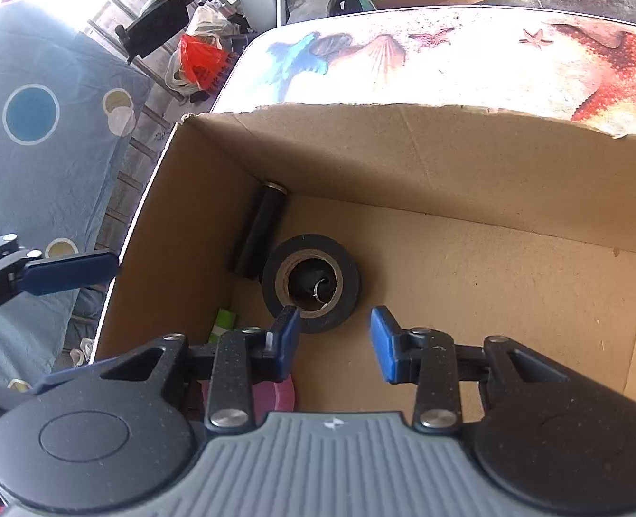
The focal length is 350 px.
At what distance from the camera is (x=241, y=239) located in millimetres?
289

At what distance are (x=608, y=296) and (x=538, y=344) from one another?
0.185 feet

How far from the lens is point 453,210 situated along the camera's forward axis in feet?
0.716

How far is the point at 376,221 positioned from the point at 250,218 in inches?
4.05

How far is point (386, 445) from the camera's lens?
0.171 feet

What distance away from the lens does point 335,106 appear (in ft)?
0.512

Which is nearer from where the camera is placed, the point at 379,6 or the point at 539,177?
the point at 539,177

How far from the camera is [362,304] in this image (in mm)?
249

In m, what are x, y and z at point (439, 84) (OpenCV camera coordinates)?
(0.104, -0.148, 0.266)

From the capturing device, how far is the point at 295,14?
4.041 feet

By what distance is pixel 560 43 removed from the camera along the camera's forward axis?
21.7 centimetres

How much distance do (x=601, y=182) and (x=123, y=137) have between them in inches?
58.00

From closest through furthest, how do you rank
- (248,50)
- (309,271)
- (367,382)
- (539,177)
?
(539,177), (367,382), (309,271), (248,50)

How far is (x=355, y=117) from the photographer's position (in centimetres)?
15.9

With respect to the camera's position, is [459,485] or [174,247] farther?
[174,247]

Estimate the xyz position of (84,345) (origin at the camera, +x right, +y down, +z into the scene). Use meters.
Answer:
(-0.847, 0.332, 1.063)

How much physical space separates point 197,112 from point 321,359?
1.364 metres

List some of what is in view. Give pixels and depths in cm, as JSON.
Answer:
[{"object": "black cylinder", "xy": [260, 231], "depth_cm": 28.5}, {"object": "black tape roll", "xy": [311, 283], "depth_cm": 26.5}, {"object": "cardboard box", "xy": [424, 169], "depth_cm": 18.4}]
